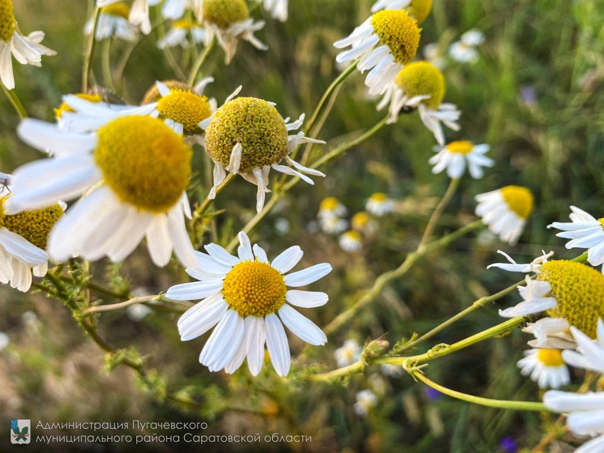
> width of the open daisy bloom at column 110, row 189, in inches? Use a full sentence.
The open daisy bloom at column 110, row 189 is roughly 0.9 inches across.
> How wide is the yellow pollen disc at column 144, row 161 from the gripper's point of view, in inches? Use a full sentence.
The real-world width of the yellow pollen disc at column 144, row 161 is close to 0.6 inches.
> what depth is the yellow pollen disc at column 144, row 161 at
(in inches) Use a full sentence.
The range from the camera to the yellow pollen disc at column 144, row 161 is 3.2 inches.
> How far into the scene is the open daisy bloom at column 110, row 189, counting from the camera, in inches? Use a full sentence.
Looking through the camera, the open daisy bloom at column 110, row 189 is about 3.2 inches away.
